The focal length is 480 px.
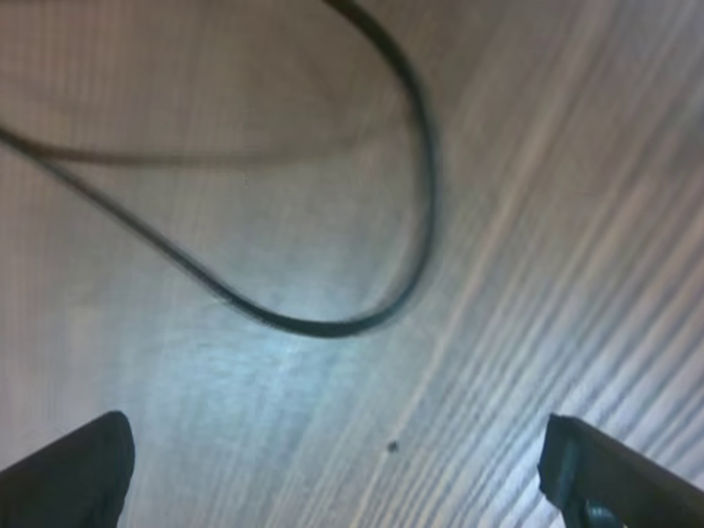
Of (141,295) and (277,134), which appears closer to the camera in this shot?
(277,134)

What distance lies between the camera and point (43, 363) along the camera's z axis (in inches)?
7.50

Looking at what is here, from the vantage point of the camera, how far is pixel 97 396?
7.59 inches

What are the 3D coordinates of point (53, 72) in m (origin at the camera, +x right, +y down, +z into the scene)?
(-0.090, -0.057, 0.140)

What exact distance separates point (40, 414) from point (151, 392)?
6.2 centimetres

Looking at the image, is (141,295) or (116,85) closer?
(116,85)

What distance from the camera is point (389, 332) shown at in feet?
0.511

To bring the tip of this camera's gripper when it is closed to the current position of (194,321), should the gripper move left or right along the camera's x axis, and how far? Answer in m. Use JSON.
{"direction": "left", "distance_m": 0.054}

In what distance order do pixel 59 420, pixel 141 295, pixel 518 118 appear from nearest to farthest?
pixel 518 118 < pixel 141 295 < pixel 59 420

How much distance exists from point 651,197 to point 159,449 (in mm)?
201

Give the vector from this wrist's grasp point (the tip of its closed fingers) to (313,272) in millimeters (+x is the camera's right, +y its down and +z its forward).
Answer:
(-11, -32, 57)

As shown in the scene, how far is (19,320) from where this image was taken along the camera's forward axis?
0.183 m

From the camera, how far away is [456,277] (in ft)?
0.473

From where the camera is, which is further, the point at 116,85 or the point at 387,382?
the point at 387,382

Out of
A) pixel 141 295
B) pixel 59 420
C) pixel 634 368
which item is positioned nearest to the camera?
pixel 634 368

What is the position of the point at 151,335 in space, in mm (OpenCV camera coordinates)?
(-74, 26, 174)

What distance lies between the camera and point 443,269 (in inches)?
5.65

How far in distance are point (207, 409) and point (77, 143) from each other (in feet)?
0.349

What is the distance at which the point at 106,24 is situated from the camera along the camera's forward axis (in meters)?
0.131

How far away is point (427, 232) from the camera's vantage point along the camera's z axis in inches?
5.51

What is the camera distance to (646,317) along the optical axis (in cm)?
13.9

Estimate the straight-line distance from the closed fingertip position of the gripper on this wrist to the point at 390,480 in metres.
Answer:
0.102

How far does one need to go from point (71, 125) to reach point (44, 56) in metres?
0.020

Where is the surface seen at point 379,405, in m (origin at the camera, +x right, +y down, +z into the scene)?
(0.010, 0.050, 0.169)

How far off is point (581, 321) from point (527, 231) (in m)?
0.034

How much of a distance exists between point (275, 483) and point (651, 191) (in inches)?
6.70

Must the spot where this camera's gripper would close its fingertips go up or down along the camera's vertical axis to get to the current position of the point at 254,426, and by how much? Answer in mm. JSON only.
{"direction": "down", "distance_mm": 28}
